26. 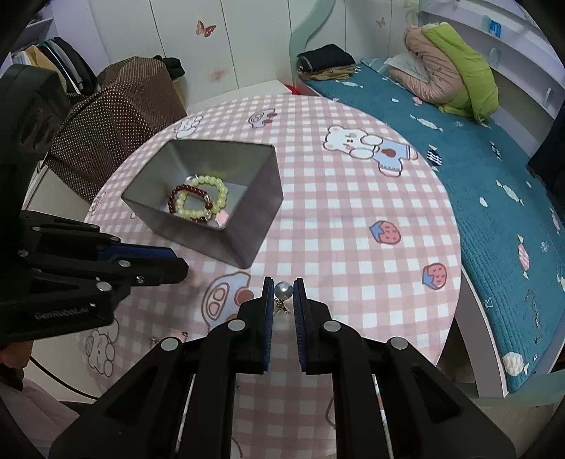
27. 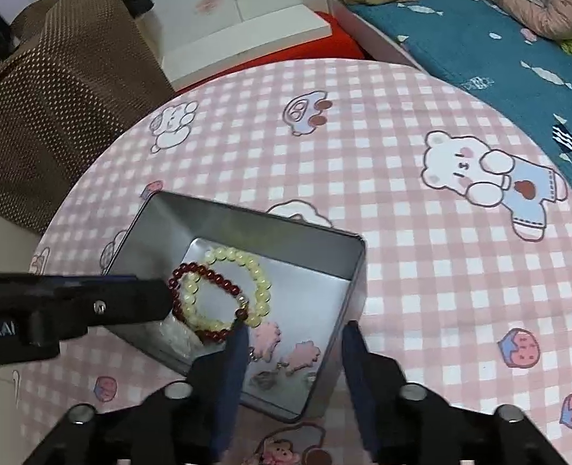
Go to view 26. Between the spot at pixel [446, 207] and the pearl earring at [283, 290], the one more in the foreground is the pearl earring at [283, 290].
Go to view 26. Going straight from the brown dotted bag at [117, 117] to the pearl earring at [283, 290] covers 76 cm.
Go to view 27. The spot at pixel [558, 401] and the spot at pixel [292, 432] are 18 cm apart.
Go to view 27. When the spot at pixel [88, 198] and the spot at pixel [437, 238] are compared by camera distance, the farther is the spot at pixel [88, 198].
